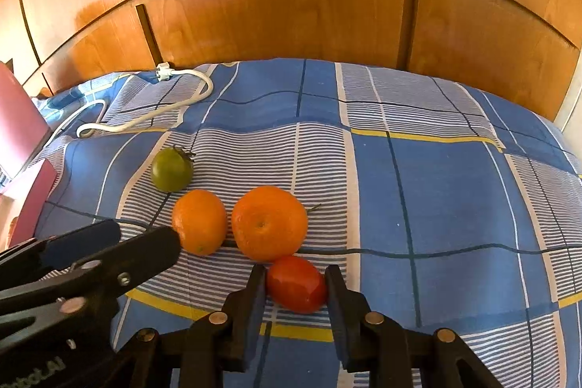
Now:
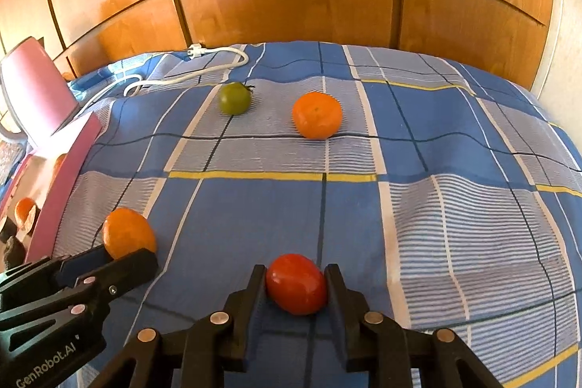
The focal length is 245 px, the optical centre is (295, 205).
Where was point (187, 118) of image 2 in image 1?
[122, 185]
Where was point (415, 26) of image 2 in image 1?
[430, 41]
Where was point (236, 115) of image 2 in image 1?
[173, 192]
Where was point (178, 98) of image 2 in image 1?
[122, 148]
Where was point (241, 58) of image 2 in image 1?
[205, 87]
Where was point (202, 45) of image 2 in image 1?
[170, 64]
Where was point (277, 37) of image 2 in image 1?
[256, 52]
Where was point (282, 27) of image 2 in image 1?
[262, 41]
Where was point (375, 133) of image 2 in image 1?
[356, 242]
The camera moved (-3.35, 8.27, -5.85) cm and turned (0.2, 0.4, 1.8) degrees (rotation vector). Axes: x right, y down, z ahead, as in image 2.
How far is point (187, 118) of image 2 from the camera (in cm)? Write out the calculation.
In image 1: (122, 185)
Lens distortion: too large to triangulate
Depth by eye ≈ 23.0 cm
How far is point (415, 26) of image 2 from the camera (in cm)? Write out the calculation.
In image 1: (430, 41)
Lens distortion: too large to triangulate
Depth by eye ≈ 30.5 cm
